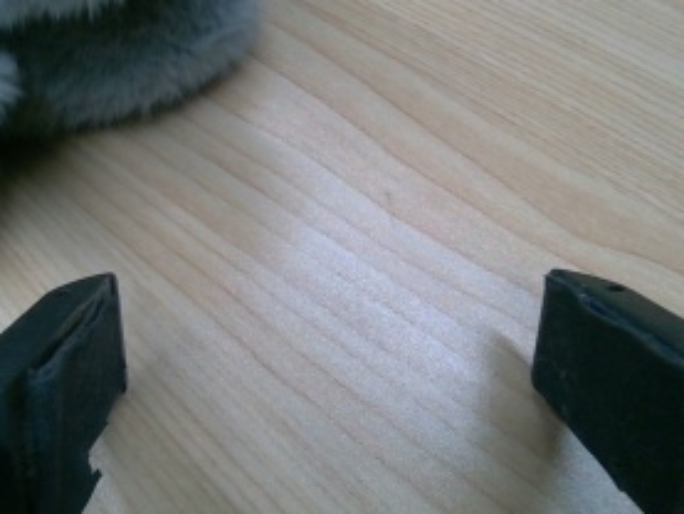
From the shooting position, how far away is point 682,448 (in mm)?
65

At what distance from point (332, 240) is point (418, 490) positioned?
0.052 m

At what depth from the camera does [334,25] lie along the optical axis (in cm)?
15.4

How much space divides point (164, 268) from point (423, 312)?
5.5 centimetres

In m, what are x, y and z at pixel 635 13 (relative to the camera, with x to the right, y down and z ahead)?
(0.085, -0.071, 0.168)

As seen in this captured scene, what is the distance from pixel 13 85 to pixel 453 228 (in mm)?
95

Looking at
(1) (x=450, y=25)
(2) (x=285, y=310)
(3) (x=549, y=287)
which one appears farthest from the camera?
(1) (x=450, y=25)

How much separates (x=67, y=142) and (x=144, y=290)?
0.047m

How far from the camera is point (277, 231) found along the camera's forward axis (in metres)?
0.118

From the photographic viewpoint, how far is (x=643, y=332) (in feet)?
0.236

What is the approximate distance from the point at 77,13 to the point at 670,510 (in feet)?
0.428

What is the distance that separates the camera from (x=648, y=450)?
0.070 meters

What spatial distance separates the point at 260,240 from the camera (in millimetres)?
116

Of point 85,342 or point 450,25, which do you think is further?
point 450,25

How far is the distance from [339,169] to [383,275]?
30 mm

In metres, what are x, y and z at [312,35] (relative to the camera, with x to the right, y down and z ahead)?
(-0.009, -0.062, 0.151)

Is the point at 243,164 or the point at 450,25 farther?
the point at 450,25

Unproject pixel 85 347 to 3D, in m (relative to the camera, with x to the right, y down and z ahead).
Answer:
(-0.035, 0.012, 0.070)

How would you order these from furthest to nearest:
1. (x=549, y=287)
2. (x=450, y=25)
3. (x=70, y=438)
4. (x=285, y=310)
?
(x=450, y=25), (x=285, y=310), (x=549, y=287), (x=70, y=438)

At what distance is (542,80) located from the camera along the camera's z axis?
0.492 feet

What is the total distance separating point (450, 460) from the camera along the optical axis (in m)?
0.098

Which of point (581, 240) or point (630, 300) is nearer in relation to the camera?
point (630, 300)

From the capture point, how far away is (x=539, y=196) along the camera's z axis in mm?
130
